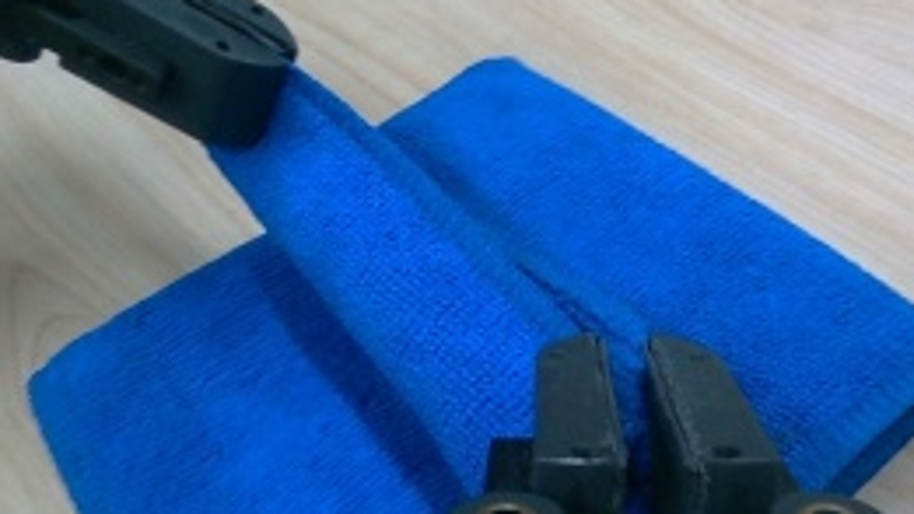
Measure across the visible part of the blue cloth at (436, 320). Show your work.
Actual size ≈ 17.0 cm
Endpoints: (44, 431), (786, 223)
Size in the image = √((786 - 44)² + (431 - 223)²) = 771 px
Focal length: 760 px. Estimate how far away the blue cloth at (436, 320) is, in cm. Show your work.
Depth = focal length · actual size / size in the image = 760 · 17.0 / 771 = 16.8 cm
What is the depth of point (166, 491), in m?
0.151
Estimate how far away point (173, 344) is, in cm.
17.6
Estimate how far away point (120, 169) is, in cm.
24.7
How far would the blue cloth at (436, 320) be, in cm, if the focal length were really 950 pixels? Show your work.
Depth = focal length · actual size / size in the image = 950 · 17.0 / 771 = 20.9 cm
